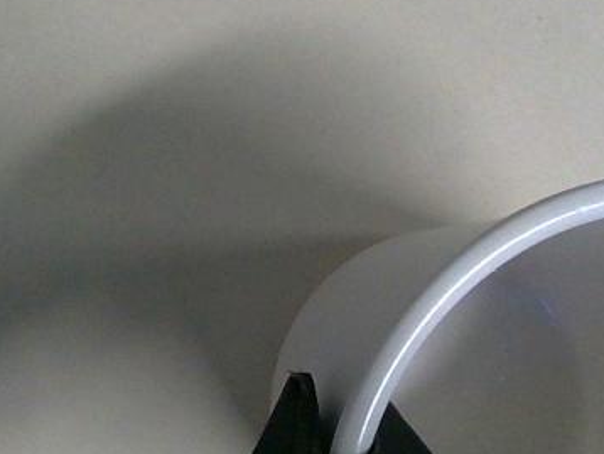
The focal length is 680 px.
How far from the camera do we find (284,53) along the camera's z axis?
0.573 ft

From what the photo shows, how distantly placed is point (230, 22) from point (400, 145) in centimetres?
5.4

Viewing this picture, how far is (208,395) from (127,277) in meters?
0.035

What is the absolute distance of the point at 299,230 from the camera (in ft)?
0.554

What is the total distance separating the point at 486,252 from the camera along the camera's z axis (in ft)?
0.258

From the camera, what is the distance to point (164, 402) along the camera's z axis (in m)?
0.160

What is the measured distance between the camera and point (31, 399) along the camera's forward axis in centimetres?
15.7

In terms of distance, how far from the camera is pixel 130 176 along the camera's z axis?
166 mm

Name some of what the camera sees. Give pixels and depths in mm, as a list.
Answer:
- plate (63,93): 166 mm

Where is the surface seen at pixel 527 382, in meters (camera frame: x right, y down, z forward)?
(0.055, 0.038, 0.168)

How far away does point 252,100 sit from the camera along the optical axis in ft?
0.564

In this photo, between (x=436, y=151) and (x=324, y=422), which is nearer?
(x=324, y=422)

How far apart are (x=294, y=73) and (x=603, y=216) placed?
4.22 inches

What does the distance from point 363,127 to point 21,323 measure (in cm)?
9.8

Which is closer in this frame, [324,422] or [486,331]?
[324,422]

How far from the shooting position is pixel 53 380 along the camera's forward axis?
6.21 inches

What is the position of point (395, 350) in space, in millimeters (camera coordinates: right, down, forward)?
(11, 14, 77)
